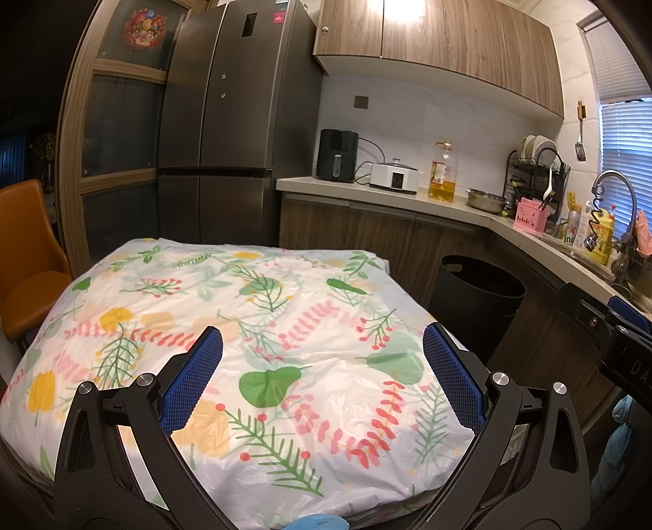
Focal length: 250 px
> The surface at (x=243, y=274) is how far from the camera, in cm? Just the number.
49.1
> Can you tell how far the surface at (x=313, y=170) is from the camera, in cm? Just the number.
154.4
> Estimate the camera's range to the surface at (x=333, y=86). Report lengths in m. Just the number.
1.343
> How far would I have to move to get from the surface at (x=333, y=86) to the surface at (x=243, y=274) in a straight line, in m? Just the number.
1.462
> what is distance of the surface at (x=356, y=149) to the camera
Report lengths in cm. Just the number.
131.9
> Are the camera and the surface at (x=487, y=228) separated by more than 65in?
no
